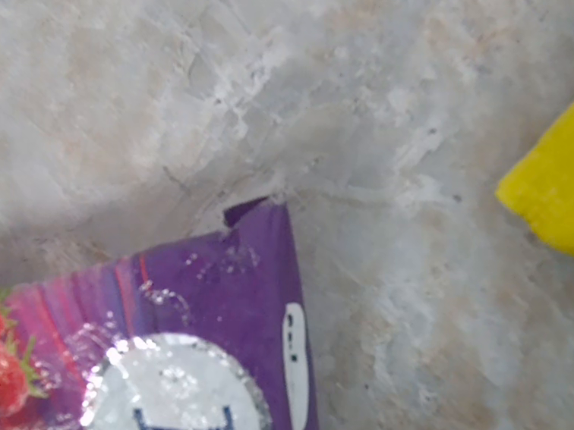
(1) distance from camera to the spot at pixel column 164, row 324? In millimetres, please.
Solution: Its depth is about 84 millimetres.
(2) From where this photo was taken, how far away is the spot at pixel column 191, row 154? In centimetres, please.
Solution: About 11.2 centimetres.
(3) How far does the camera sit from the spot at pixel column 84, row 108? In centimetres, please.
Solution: The depth is 11.7 centimetres.
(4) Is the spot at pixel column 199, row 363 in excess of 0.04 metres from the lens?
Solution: yes
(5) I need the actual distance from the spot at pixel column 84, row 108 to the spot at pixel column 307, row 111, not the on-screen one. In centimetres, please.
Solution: Around 5.0 centimetres.
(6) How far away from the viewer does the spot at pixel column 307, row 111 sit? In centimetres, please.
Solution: I'd say 10.6 centimetres.
